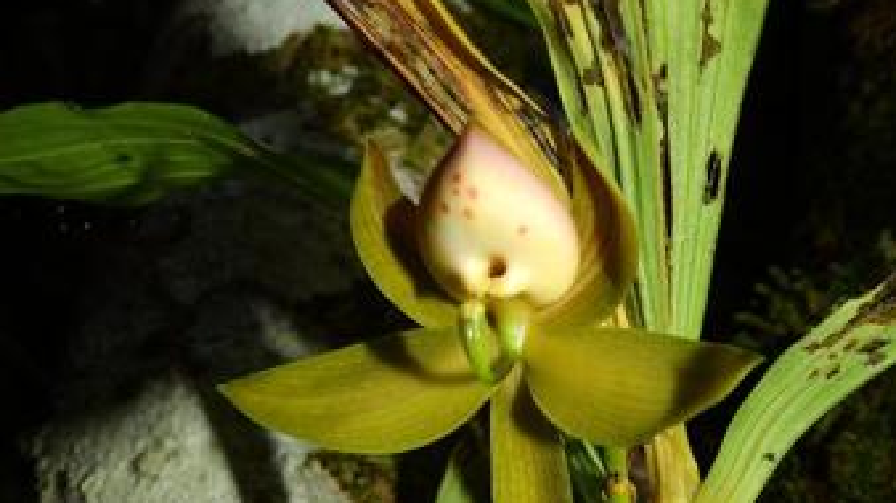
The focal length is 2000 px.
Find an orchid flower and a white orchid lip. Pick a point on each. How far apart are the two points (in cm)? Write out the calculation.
Orchid flower: pixel (499, 348), depth ≈ 22.6 cm
White orchid lip: pixel (497, 226), depth ≈ 21.3 cm
Gap in the image plane ≈ 1.3 cm
Depth gap = 22.6 - 21.3 = 1.3 cm
Straight-line distance = √(gap in the image plane² + depth gap²) = √(1.3² + 1.3²) = 1.8 cm
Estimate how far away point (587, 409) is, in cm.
22.4
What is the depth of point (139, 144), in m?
0.257
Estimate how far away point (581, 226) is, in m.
0.220
